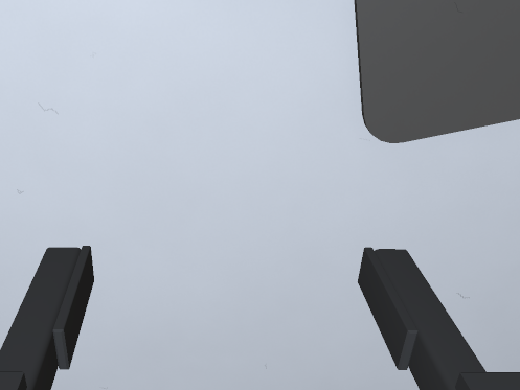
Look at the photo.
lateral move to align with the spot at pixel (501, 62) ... 104 millimeters to the right
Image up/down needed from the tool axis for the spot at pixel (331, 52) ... up
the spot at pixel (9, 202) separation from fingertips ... 111 millimeters
